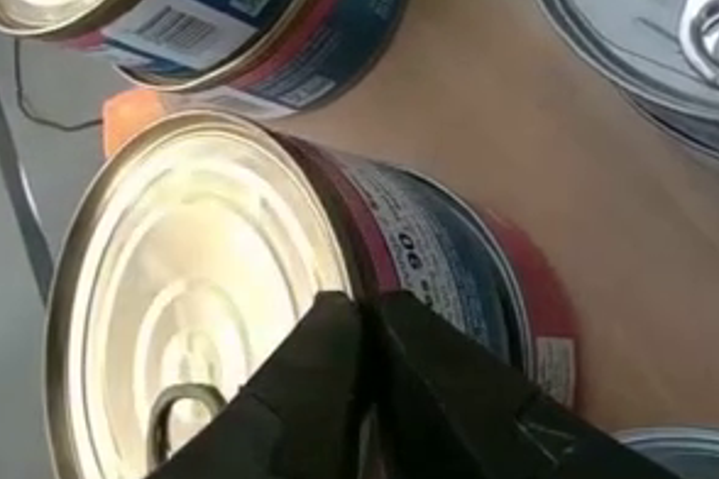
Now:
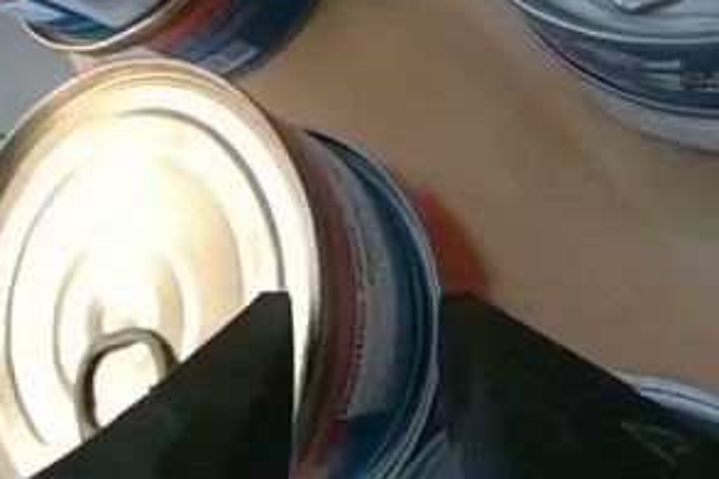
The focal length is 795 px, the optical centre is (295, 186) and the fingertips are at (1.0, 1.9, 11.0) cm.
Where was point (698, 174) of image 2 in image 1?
out of view
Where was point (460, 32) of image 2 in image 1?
[539, 70]
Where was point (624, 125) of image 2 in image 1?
[709, 172]
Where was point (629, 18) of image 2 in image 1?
out of view
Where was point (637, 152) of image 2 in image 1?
out of view
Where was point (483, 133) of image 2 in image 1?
[563, 172]
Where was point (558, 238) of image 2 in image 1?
[643, 281]
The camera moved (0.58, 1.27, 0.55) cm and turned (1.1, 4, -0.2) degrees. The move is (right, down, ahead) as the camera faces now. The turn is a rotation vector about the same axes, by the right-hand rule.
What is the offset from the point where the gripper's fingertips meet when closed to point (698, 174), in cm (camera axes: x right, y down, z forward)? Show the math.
Match in image 1: out of view, so can't triangulate
Depth by eye ≈ 15.1 cm
Right of the camera = (x - centre x) * depth / focal length = (698 - 295) * 15.1 / 795 = 7.7 cm
Down from the camera = (y - centre y) * depth / focal length = (174 - 186) * 15.1 / 795 = -0.2 cm
From the fingertips = (right, down, depth) - fingertips = (7.7, -0.2, 15.1) - (1.0, 1.9, 11.0) = (6.7, -2.1, 4.1) cm
Is that point where the fingertips would close? no
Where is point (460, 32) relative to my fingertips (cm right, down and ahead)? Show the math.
Match in image 1: (539, 70)
Lens distortion: small
Without the rotation = (539, 70) rotated by (-1.1, -4, 0.2) degrees = (479, 88)
Parallax in y = 88 - 32 = 56 px
Pixels from centre = 88 - 186 = -98 px
Depth = (focal length * move down - pixels from centre * move ahead) / parallax = (795 * 1.27 - (-98) * 0.55) / 56 = (1009.65 - (-53.9)) / 56 = 1063.55 / 56 = 19.0 cm
Right of the camera = (x - centre x) * depth / focal length = (460 - 295) * 19.0 / 795 = 3.9 cm
Down from the camera = (y - centre y) * depth / focal length = (32 - 186) * 19.0 / 795 = -3.7 cm
From the fingertips = (right, down, depth) - fingertips = (3.9, -3.7, 19.0) - (1.0, 1.9, 11.0) = (2.9, -5.6, 8.0) cm
Is that point where the fingertips would close? no
